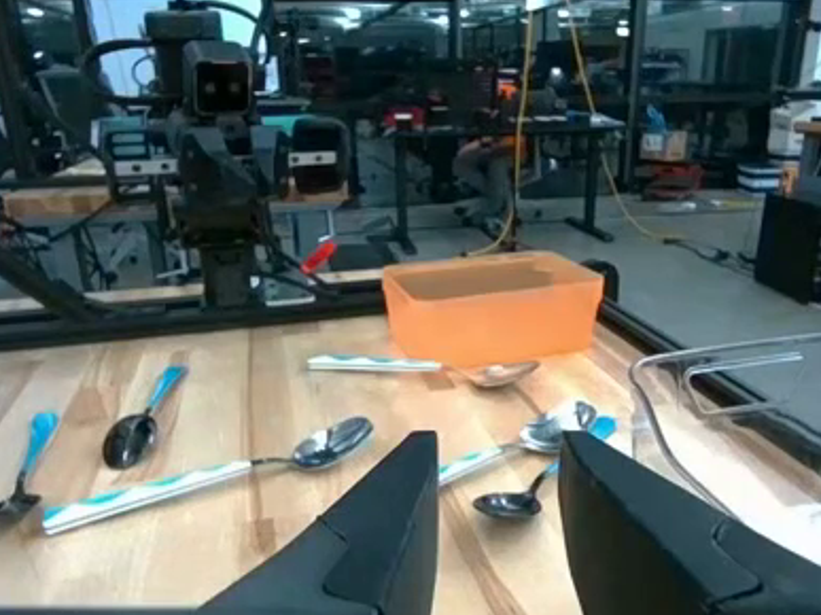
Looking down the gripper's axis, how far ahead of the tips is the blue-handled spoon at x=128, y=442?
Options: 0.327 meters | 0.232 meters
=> 0.327 meters
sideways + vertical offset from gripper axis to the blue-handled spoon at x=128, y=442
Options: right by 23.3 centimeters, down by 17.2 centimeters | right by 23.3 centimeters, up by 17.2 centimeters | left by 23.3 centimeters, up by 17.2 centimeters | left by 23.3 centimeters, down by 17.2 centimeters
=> left by 23.3 centimeters, down by 17.2 centimeters
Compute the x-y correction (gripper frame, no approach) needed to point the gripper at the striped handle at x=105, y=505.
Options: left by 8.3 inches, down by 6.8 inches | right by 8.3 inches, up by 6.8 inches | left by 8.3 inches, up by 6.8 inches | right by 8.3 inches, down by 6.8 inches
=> left by 8.3 inches, down by 6.8 inches
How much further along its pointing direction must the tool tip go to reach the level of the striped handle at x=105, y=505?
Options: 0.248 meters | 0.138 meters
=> 0.248 meters
